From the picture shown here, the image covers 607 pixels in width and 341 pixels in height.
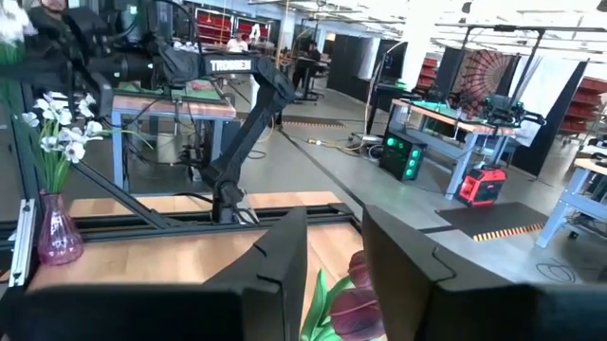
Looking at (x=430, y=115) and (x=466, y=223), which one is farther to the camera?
(x=430, y=115)

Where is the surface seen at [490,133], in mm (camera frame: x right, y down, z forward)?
(1923, -354, 3106)

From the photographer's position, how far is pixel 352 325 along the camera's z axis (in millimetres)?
190

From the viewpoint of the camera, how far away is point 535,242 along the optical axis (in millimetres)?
2727

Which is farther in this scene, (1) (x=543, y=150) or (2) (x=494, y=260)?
(1) (x=543, y=150)

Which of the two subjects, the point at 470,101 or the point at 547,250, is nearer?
the point at 547,250

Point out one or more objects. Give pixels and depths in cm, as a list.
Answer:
- pink vase (55, 233): 56.4 cm

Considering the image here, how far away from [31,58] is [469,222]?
322.0 centimetres

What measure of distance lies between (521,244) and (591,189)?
0.71 meters

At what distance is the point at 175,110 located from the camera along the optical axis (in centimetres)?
180.1

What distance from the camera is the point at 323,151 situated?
413.0cm

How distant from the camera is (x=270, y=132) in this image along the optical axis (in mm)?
4512

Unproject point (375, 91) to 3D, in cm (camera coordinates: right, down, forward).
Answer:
(99.1, -103.8, 416.3)

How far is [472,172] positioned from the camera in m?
3.23

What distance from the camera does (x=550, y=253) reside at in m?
2.60

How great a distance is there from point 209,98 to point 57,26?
1653 millimetres

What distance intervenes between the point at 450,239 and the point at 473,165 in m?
1.15

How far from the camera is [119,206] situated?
771 millimetres
